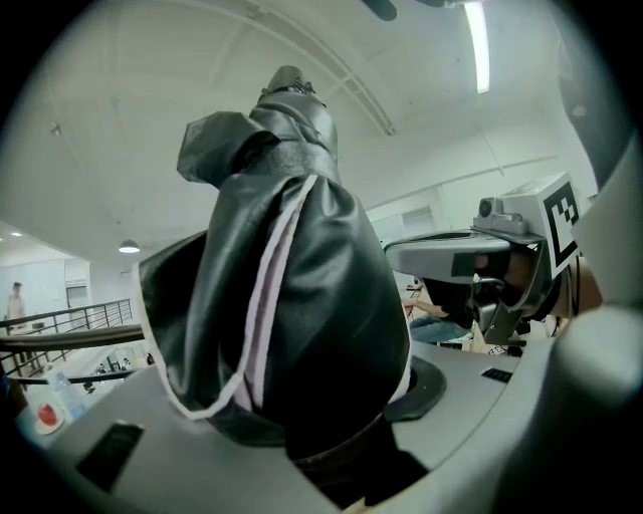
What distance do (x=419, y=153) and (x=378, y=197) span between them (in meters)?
1.132

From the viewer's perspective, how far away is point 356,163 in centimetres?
285.6

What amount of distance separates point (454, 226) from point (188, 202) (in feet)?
22.225

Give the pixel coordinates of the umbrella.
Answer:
(292,281)

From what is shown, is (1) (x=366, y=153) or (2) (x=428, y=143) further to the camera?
(1) (x=366, y=153)

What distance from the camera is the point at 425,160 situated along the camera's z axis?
2074 millimetres

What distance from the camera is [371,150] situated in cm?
260.9

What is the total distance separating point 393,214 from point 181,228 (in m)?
6.821

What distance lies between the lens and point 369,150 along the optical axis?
2.632 m

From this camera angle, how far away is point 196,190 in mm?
2862

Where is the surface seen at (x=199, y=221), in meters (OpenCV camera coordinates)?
(-3.926, -1.181, 4.052)

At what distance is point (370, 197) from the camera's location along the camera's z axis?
283.2 centimetres

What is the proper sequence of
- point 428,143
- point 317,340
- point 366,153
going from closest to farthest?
point 317,340
point 428,143
point 366,153

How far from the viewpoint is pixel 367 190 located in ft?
9.303

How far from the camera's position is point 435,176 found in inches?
80.38

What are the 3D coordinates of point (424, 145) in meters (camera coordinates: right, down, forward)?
(1.832, -2.013, 2.017)

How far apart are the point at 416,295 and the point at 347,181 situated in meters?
2.703

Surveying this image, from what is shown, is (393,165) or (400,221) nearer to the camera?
(393,165)
